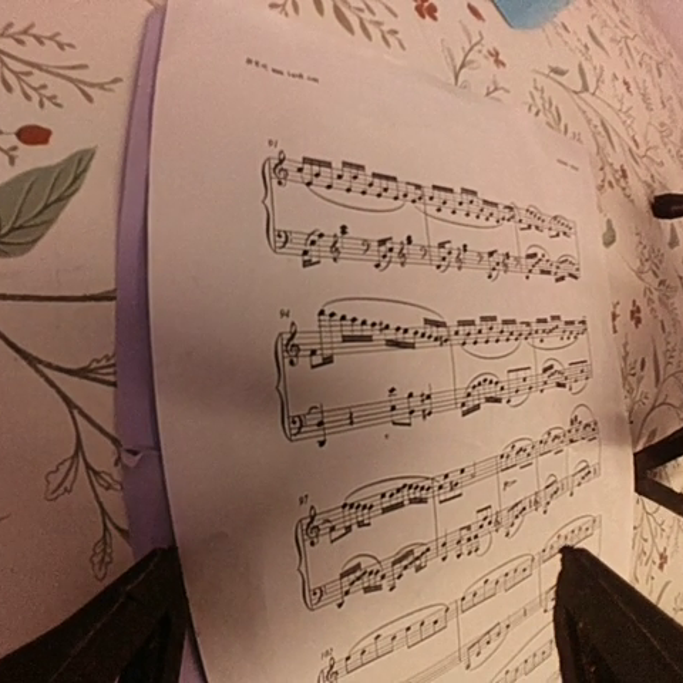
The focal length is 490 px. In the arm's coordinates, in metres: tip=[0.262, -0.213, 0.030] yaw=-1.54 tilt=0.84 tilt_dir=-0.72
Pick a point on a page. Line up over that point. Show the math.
Page: pixel (394, 427)
Where the gripper would land: (303, 549)
Offset right in the image ≈ 0.030 m
Offset up in the image ≈ 0.030 m
Image right, in the arm's axes = (cos(yaw), sin(yaw)) = (cos(-1.54), sin(-1.54)) = (0.031, -1.000)
Image up, in the arm's axes = (-sin(yaw), cos(yaw)) = (1.000, 0.031)
Move = offset right × image right + offset up × image up = 0.030 × (0.031, -1.000) + 0.030 × (1.000, 0.031) = (0.031, -0.029) m
New position = tip + move = (0.262, -0.213) + (0.031, -0.029) = (0.293, -0.242) m
Length of the move = √(0.031² + (-0.029)²) = 0.042 m
Lined up already (within 0.02 m)? 0.042 ≥ 0.02, so no
